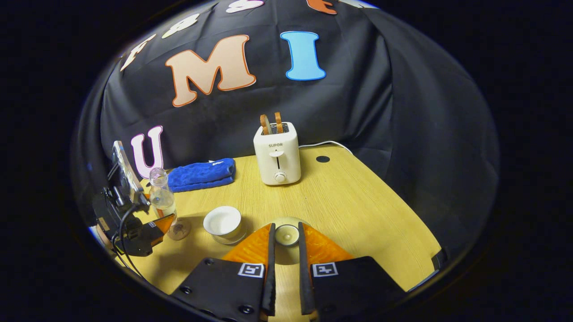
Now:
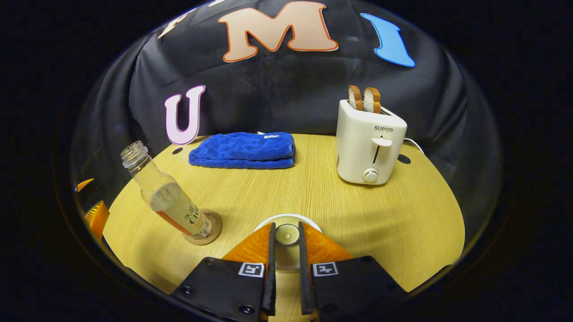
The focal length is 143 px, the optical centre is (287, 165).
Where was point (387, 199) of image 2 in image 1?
[301, 192]
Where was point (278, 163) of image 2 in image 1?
[222, 181]
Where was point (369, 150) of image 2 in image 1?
[272, 161]
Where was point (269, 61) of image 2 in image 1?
[206, 102]
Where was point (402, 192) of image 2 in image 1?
[316, 185]
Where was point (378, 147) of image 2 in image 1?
[277, 158]
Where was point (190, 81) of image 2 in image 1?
[149, 121]
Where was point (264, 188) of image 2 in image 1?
[214, 200]
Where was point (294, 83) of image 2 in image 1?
[227, 118]
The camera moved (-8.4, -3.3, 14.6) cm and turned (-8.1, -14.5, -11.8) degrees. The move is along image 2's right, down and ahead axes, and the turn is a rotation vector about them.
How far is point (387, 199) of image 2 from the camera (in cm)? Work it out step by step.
Match in image 1: (301, 192)
Lens distortion: too large to triangulate
Depth: about 23.7 cm
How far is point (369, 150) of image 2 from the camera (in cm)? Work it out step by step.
Match in image 1: (272, 161)
Lens distortion: too large to triangulate
Depth: about 22.8 cm
